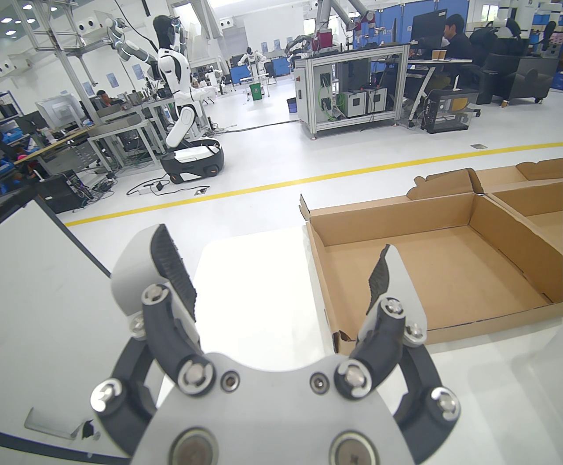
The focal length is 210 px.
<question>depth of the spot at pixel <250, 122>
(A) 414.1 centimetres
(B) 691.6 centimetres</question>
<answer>(A)</answer>
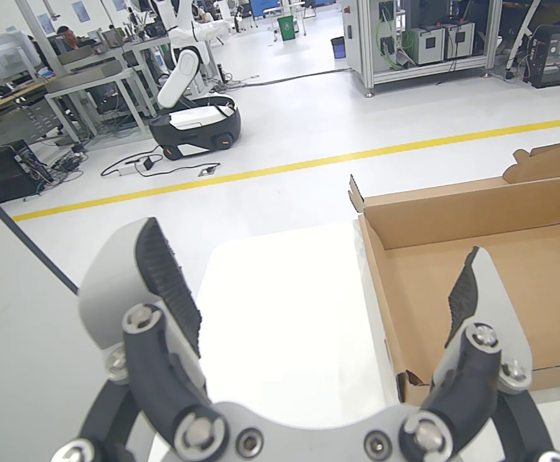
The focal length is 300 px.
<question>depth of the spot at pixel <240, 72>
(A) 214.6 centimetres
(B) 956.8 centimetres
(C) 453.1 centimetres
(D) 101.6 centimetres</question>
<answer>(C)</answer>
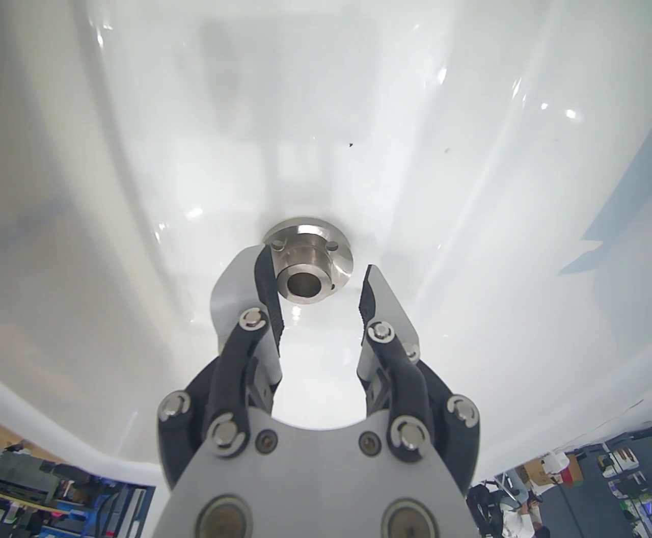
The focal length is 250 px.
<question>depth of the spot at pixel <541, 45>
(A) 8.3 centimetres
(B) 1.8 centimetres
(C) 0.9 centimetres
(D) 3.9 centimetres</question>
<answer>(A)</answer>
